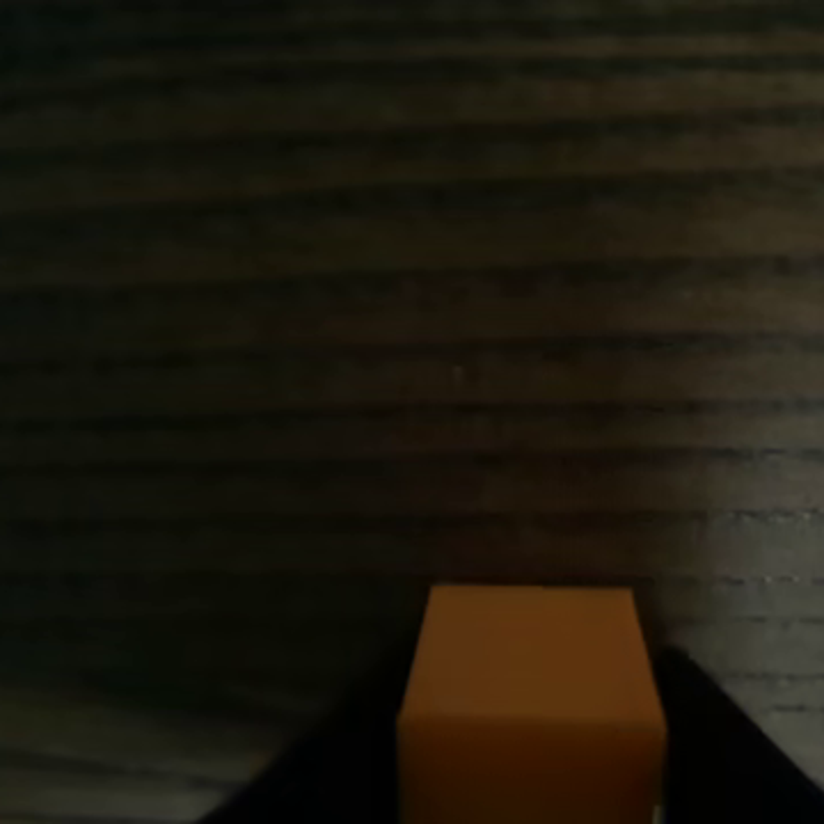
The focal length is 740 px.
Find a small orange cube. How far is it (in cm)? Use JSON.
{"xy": [529, 712], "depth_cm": 7.0}
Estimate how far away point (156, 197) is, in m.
0.085
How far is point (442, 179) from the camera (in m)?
0.085
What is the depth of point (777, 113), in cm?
8.3
